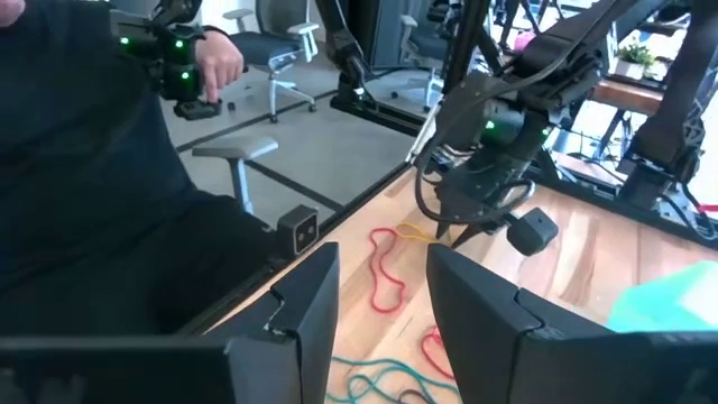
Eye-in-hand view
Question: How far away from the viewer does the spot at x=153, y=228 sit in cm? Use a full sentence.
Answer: In camera coordinates, the spot at x=153, y=228 has a depth of 65.3 cm.

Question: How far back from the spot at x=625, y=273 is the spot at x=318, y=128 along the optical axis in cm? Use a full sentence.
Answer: The distance from the camera to the spot at x=318, y=128 minus the distance to the spot at x=625, y=273 comes out to 223.0 cm.

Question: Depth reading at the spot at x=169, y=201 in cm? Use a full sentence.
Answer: The range from the camera to the spot at x=169, y=201 is 70.3 cm.

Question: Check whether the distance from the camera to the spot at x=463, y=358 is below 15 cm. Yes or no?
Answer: yes

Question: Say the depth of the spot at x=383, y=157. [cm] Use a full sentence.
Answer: Looking through the camera, the spot at x=383, y=157 is about 245.0 cm away.

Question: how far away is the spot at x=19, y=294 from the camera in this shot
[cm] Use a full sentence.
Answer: Measured from the camera, the spot at x=19, y=294 is 51.3 cm away.

